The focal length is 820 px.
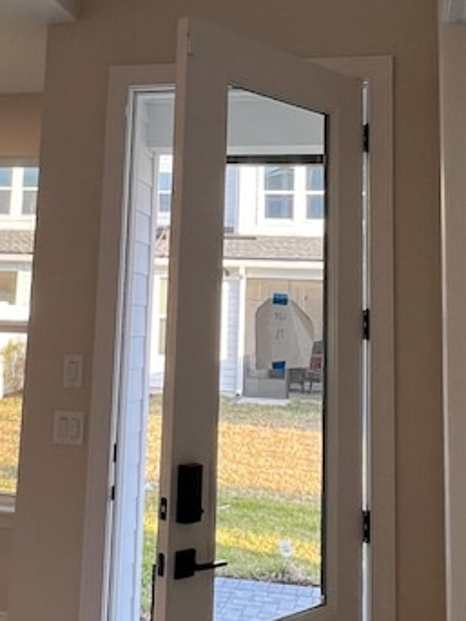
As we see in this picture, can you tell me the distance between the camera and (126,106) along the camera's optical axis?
112 inches

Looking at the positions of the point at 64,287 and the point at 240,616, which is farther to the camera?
the point at 64,287

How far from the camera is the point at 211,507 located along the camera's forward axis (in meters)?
2.21

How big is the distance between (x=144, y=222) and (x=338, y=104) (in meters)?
0.93

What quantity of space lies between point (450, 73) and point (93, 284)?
1381 millimetres

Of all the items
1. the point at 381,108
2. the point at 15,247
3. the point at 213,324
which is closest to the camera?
the point at 213,324

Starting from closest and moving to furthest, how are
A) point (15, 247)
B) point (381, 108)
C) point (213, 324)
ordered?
point (213, 324) → point (381, 108) → point (15, 247)

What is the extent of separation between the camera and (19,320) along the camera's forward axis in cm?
414

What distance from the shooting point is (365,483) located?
2.68 m

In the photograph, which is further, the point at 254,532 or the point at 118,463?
the point at 118,463

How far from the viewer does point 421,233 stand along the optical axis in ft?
8.67

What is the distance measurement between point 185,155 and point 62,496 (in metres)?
1.39

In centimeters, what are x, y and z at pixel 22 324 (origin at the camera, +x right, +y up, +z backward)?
(-105, -5, -412)

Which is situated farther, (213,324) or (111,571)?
(111,571)

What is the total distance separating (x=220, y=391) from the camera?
7.36 feet

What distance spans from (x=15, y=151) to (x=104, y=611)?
2211mm

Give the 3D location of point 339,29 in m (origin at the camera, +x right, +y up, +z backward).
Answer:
(0.37, 0.96, -2.72)

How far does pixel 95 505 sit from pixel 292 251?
110cm

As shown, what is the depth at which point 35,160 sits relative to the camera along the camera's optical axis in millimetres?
4031

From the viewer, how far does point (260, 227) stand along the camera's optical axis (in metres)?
2.37

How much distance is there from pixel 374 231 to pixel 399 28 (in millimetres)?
699

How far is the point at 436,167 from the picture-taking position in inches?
104

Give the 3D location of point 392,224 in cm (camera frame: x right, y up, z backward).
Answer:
(51, 29, -265)
